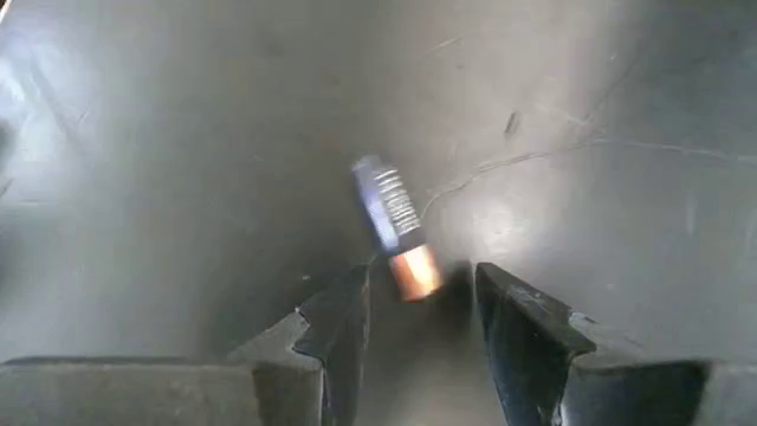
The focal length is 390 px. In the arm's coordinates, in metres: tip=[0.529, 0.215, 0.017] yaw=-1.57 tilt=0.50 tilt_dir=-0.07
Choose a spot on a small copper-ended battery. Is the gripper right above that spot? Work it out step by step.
Small copper-ended battery: at (385, 195)
Going straight down, the gripper lands at: (419, 281)
Offset right in the image ≈ -0.010 m
Offset up in the image ≈ 0.024 m
Image right, in the arm's axes = (cos(yaw), sin(yaw)) = (cos(-1.57), sin(-1.57)) = (0.001, -1.000)
Image up, in the arm's axes = (-sin(yaw), cos(yaw)) = (1.000, 0.001)
Move = offset right × image right + offset up × image up = -0.010 × (0.001, -1.000) + 0.024 × (1.000, 0.001) = (0.024, 0.010) m
New position = tip + move = (0.529, 0.215) + (0.024, 0.010) = (0.553, 0.225) m
Length of the move = √(0.024² + 0.010²) = 0.026 m
Lined up (within 0.02 m)? 0.026 ≥ 0.02, so no
